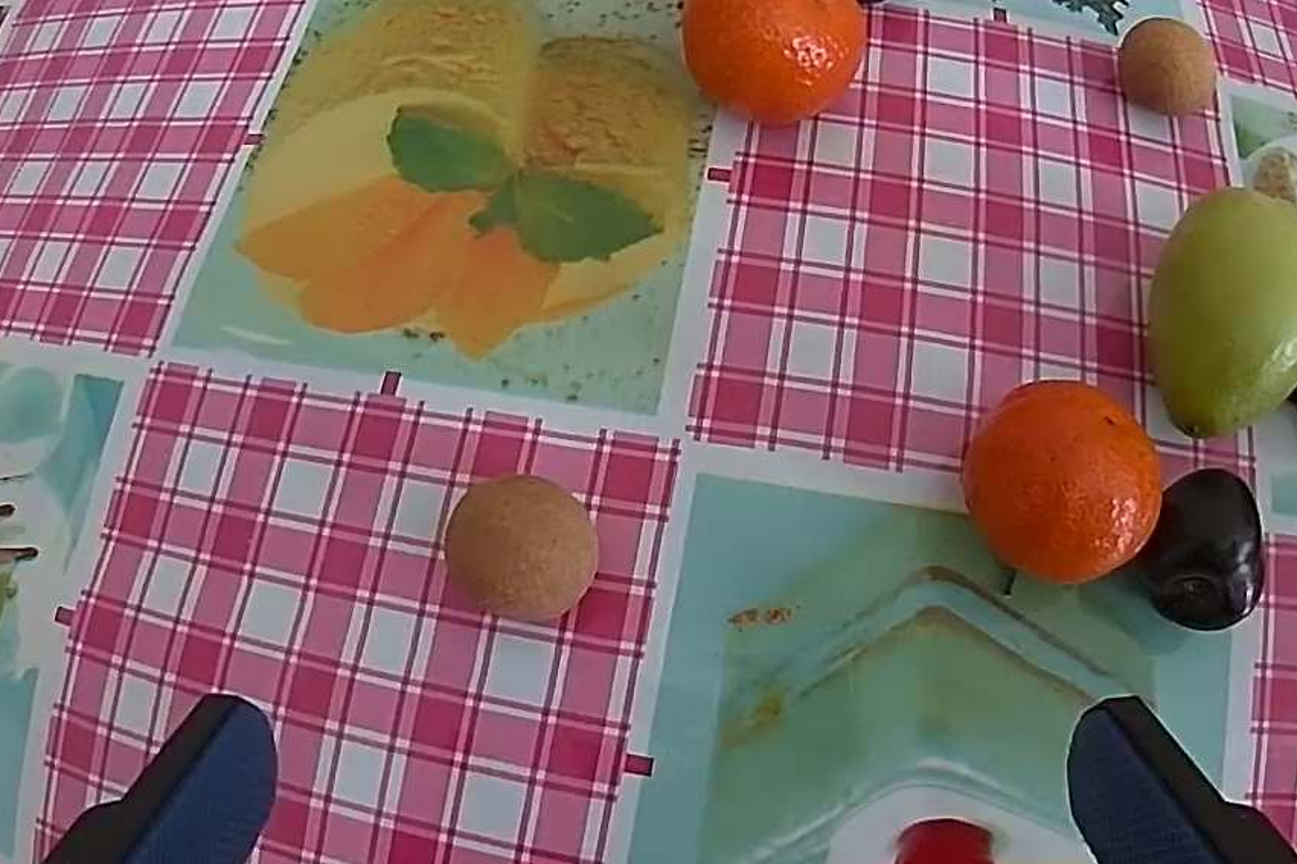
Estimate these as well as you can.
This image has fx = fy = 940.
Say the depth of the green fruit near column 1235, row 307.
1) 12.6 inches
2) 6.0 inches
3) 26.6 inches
2
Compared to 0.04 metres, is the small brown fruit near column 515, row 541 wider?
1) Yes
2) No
2
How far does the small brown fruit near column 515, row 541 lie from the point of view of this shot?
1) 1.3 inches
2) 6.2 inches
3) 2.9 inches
2
